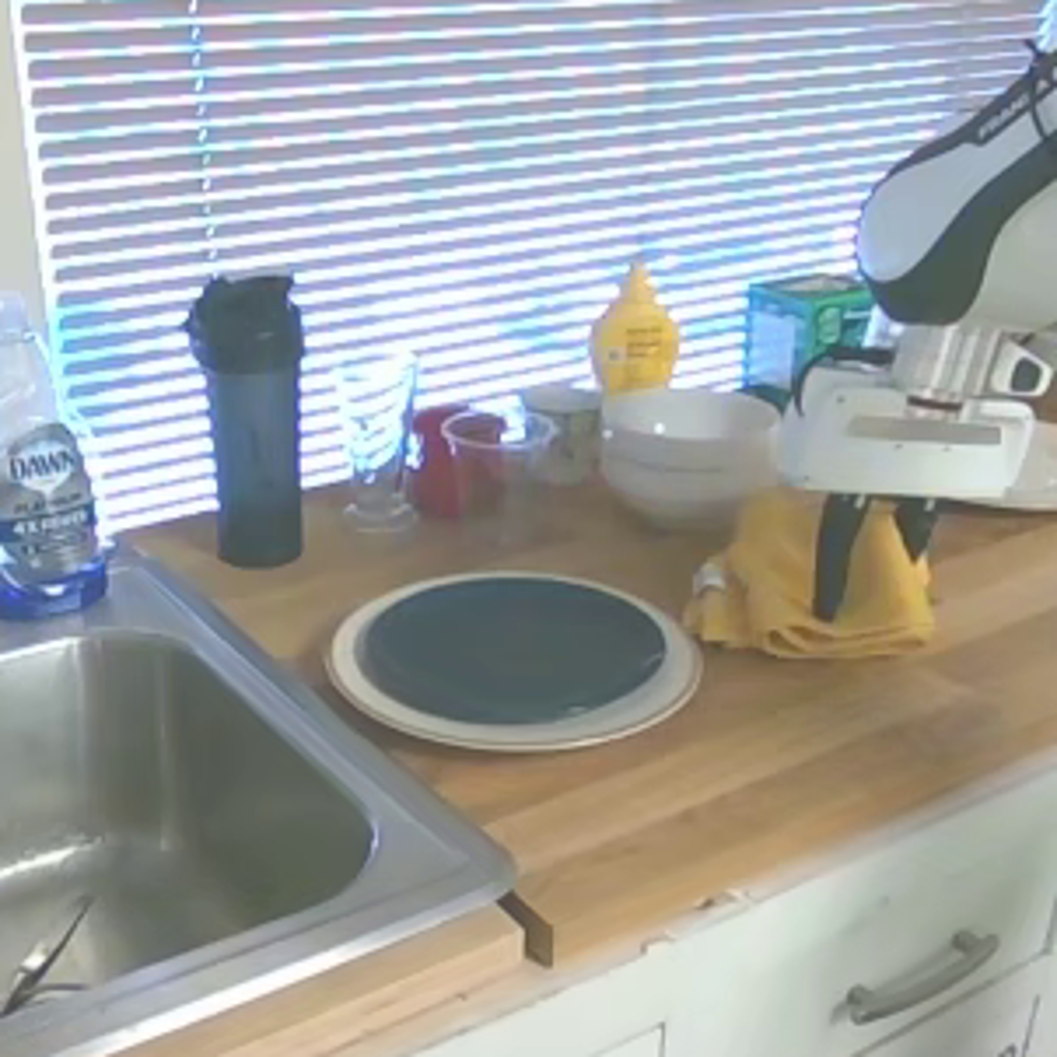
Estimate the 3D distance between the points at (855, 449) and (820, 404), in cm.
4.7
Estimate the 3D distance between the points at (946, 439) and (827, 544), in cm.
10.5
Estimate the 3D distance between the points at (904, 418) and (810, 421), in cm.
7.6
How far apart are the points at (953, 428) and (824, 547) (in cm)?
11.7
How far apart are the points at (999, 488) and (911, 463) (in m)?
0.088
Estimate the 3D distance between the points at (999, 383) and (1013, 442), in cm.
7.2
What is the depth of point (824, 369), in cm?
91.2
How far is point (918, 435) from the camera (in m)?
0.946
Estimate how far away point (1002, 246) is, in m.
0.765
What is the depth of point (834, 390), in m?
0.904
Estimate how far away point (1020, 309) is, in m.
0.801
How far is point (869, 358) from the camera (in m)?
0.919
